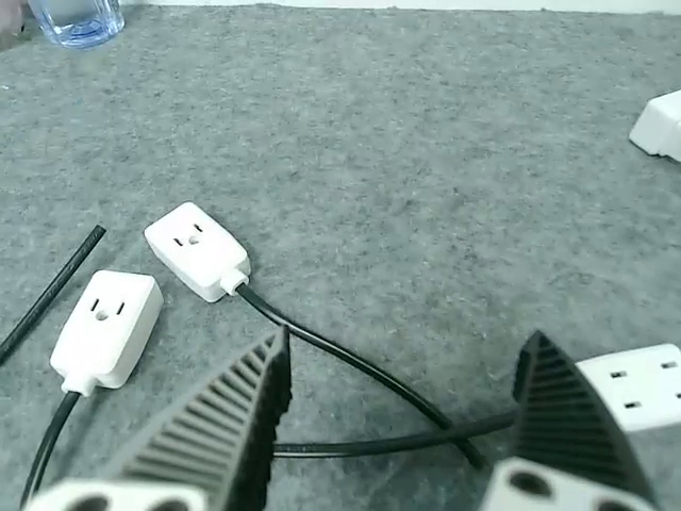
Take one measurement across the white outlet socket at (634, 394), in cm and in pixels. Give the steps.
Physical size ≈ 3.0 cm
Endpoints: (627, 351), (641, 429)
Size in pixels = sqrt((641 - 627)^2 + (429 - 351)^2) = 79 px
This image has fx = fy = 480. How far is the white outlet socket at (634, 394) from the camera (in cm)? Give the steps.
Depth = focal length * physical size / size in pixels = 480 * 3.0 / 79 = 18.2 cm
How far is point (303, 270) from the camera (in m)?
0.24
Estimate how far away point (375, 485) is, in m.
0.18
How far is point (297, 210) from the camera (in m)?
0.27
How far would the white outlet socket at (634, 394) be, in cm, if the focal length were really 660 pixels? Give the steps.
Depth = focal length * physical size / size in pixels = 660 * 3.0 / 79 = 25.1 cm
